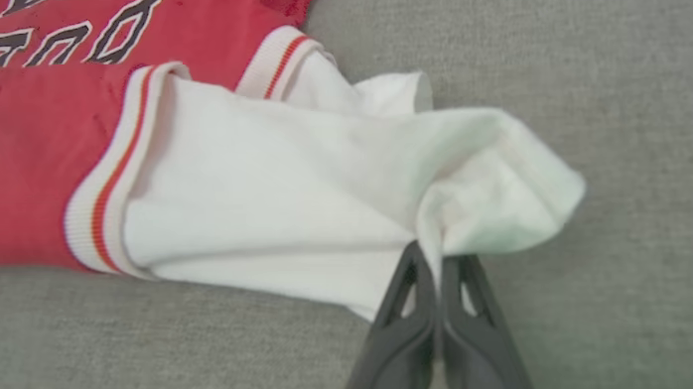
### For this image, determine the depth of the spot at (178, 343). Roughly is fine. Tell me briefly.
Along the camera's viewing axis, the spot at (178, 343) is 13cm out.

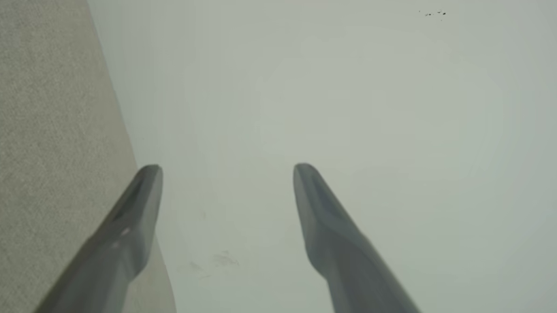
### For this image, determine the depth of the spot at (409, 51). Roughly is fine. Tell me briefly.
Along the camera's viewing axis, the spot at (409, 51) is 62cm out.

